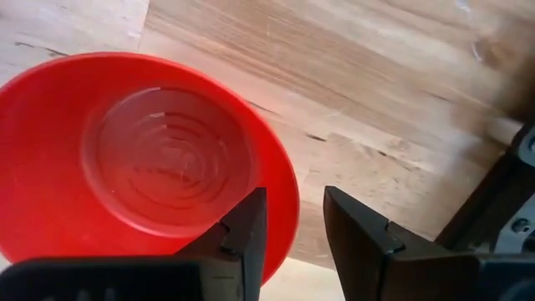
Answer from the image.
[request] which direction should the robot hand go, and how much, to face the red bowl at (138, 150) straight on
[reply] About 8.0 cm left and 0.7 cm up.
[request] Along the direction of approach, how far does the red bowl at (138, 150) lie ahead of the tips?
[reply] Approx. 3.7 cm.
